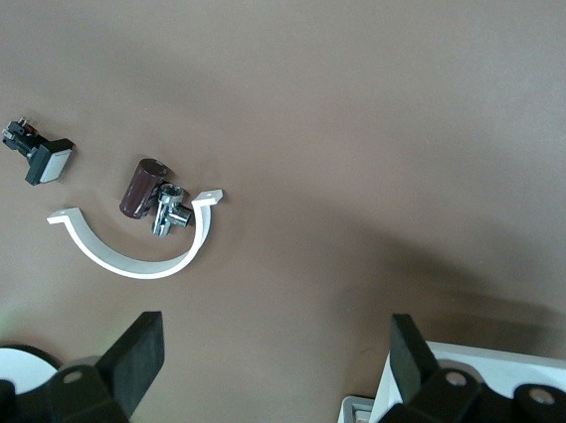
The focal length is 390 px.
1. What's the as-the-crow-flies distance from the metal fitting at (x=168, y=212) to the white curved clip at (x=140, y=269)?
9.1 centimetres
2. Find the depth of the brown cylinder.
39.3 centimetres
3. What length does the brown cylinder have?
6.6 centimetres
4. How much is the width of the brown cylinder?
2.8 centimetres
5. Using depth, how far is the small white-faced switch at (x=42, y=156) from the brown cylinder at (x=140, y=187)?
10.1 centimetres
